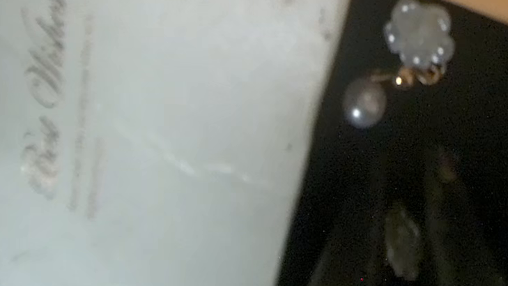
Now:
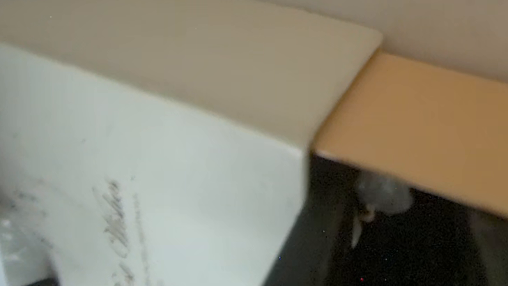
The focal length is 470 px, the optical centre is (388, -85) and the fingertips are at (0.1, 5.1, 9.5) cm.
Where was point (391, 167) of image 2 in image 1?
out of view
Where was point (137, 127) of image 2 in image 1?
out of view
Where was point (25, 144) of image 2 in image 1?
out of view
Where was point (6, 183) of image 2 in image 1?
out of view
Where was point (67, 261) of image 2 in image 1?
out of view
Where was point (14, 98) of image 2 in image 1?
out of view
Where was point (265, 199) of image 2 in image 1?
[285, 22]
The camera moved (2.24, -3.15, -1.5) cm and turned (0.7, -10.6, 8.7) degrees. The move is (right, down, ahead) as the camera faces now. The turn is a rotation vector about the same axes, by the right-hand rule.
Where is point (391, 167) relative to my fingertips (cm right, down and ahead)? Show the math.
In image 1: out of view, so can't triangulate
Depth ~ 7.7 cm
Right of the camera ~ 0.0 cm
Down from the camera ~ 3.9 cm
Offset = (right, down, depth) - fingertips = (0.0, 3.9, 7.7) - (0.1, 5.1, 9.5) = (-0.1, -1.2, -1.8) cm
Between the fingers? no
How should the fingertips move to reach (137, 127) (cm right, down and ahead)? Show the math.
In image 1: out of view, so can't triangulate
Depth ~ 9.0 cm
Right of the camera ~ -4.9 cm
Down from the camera ~ 3.8 cm
Offset = (right, down, depth) - fingertips = (-4.9, 3.8, 9.0) - (0.1, 5.1, 9.5) = (-5.0, -1.3, -0.5) cm
Between the fingers? maybe
